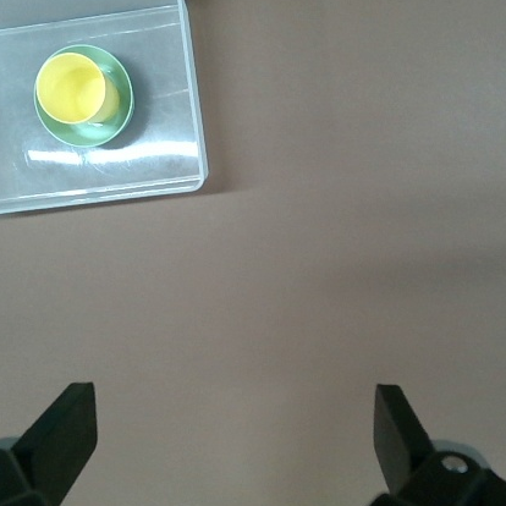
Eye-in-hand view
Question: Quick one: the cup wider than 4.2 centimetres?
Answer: yes

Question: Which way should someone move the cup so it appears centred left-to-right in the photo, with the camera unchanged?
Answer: right

